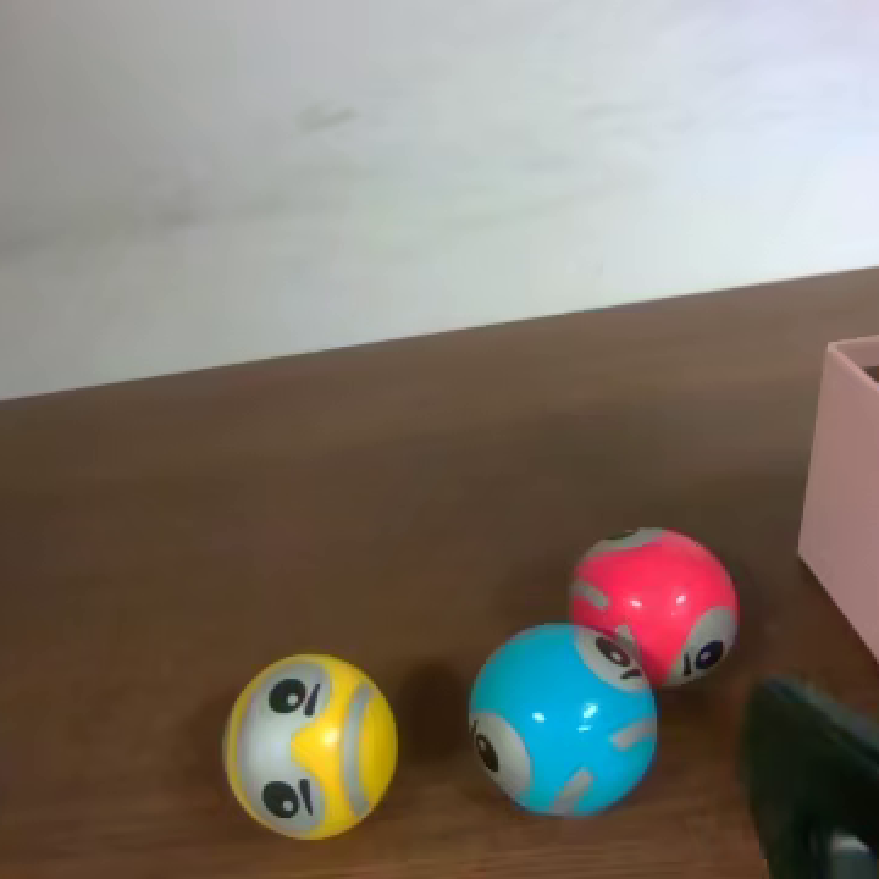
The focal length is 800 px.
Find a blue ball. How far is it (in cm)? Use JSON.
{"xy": [560, 721], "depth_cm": 23.3}
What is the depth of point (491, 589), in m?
0.36
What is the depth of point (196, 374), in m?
0.64
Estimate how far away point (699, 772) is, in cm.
26.5
